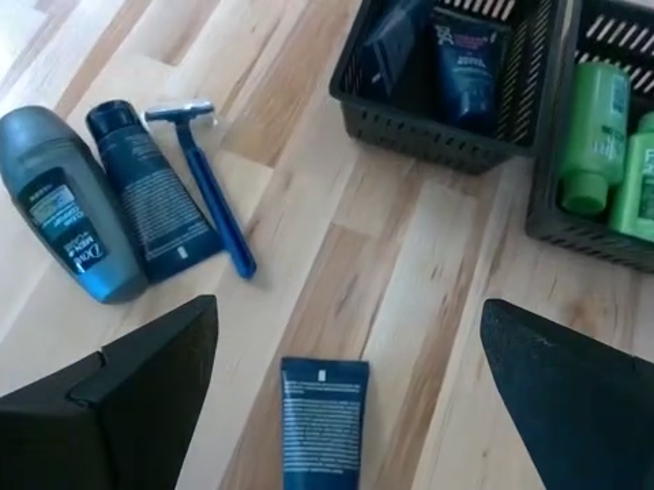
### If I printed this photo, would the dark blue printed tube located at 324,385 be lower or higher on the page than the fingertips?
lower

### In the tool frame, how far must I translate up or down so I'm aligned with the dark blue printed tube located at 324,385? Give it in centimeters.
down 8.5cm

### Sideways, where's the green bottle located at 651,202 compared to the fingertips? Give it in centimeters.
right 18.1cm

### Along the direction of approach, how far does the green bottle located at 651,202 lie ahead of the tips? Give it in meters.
0.143m

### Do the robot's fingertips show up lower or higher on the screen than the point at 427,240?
lower

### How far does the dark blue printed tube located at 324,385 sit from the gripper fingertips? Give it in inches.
4.8in

